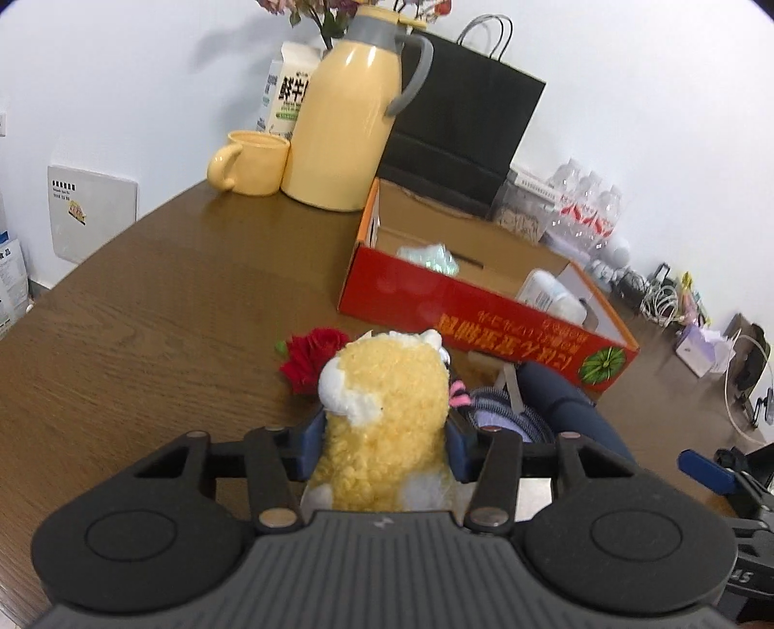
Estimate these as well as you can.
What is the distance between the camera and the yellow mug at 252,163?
Approx. 44.0 cm.
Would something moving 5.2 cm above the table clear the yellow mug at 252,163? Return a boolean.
False
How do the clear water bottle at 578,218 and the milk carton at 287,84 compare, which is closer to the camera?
The milk carton.
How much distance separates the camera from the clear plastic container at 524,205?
Approx. 60.8 cm.
